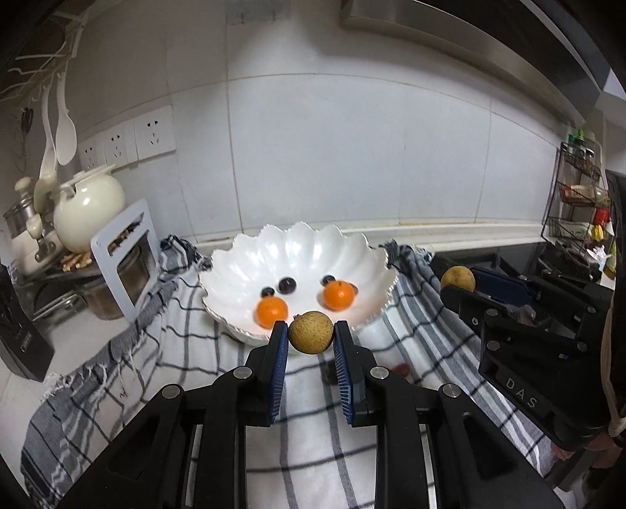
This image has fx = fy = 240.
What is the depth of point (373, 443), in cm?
19.0
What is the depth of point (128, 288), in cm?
33.2
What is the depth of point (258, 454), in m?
0.18
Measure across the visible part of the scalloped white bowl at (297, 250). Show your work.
True span ≈ 27.1 cm
Opposite edges: (205, 291), (389, 267)
Span in the image = √((389 - 205)² + (291 - 267)²) = 186 px
